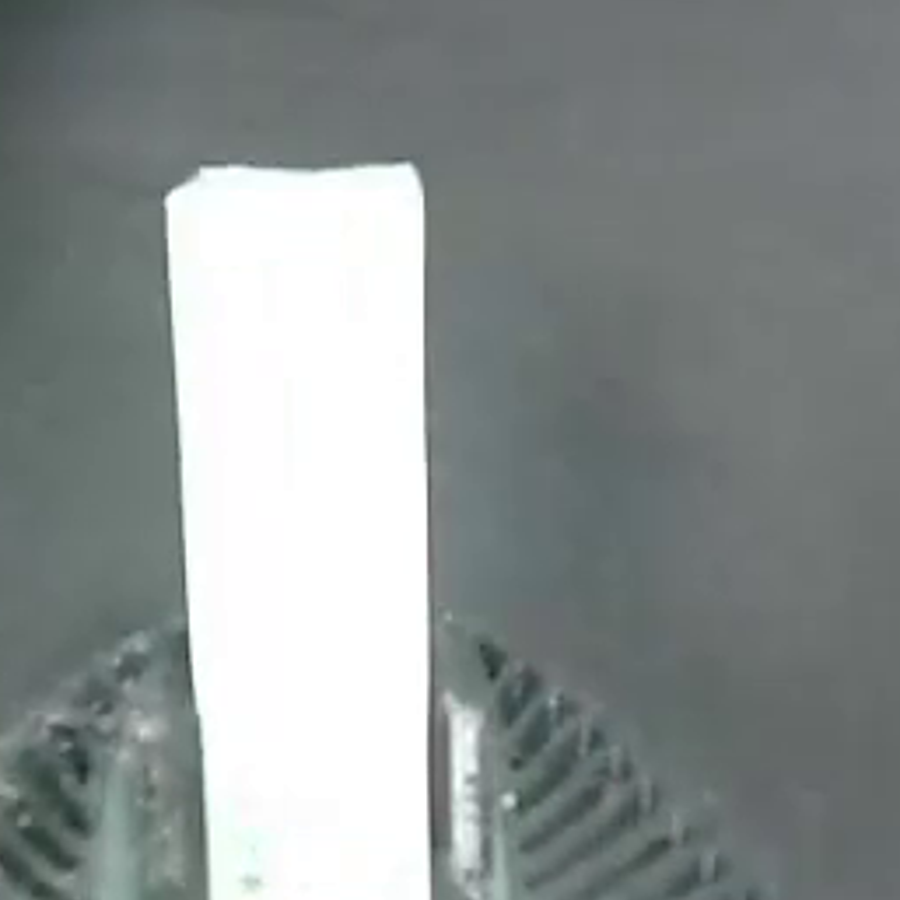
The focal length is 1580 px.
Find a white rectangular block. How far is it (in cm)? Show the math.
Pixel: (299, 334)
Edges: (189, 596), (424, 592)
Size in the image = √((424 - 189)² + (596 - 592)²) = 235 px
True size ≈ 1.8 cm
Distance from the camera = focal length · true size / size in the image = 1580 · 1.8 / 235 = 12.1 cm
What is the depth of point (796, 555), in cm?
21.0
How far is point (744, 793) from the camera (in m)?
0.21
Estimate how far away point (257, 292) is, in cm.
11.9
